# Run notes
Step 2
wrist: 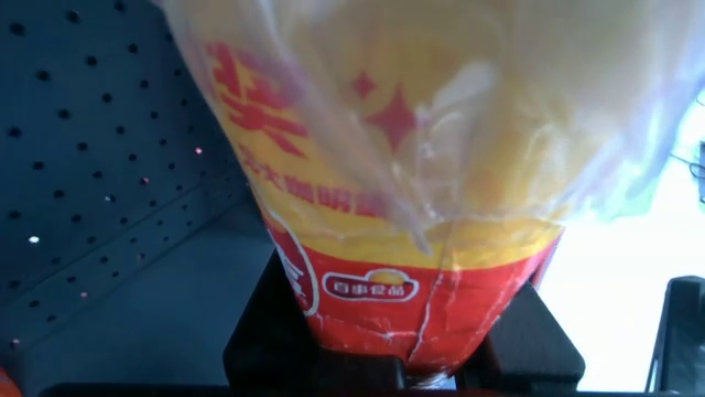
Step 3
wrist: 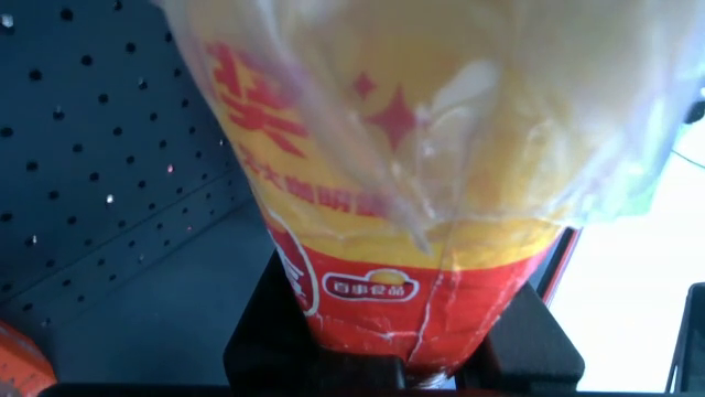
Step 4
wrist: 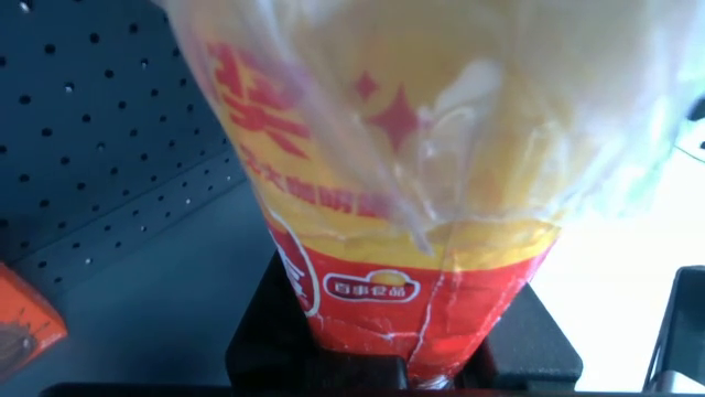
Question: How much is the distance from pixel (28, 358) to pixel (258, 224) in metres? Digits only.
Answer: 0.216

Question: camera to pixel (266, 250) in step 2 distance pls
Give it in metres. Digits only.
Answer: 0.385

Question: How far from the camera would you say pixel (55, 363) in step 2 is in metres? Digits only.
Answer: 0.286

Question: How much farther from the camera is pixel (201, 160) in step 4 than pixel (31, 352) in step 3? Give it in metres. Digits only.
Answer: 0.103

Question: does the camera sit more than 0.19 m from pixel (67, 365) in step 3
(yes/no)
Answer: Yes

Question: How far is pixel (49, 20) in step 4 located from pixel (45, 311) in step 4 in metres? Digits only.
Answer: 0.209

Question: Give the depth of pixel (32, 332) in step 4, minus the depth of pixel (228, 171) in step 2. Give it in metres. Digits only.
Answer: -0.110

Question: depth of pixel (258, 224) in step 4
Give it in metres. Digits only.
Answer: 0.402

